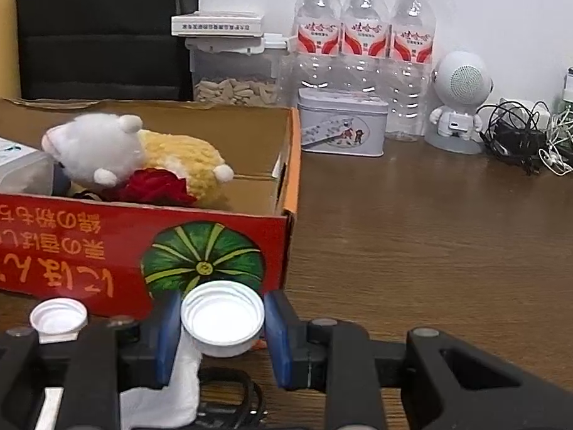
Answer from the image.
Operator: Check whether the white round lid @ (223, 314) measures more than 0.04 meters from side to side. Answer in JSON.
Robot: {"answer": false}
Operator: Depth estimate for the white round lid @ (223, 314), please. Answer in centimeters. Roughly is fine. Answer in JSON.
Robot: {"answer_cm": 12}
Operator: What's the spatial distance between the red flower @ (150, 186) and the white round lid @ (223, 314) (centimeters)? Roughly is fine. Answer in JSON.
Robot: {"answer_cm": 17}
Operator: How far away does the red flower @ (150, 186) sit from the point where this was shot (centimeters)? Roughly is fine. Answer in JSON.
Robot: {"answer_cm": 29}
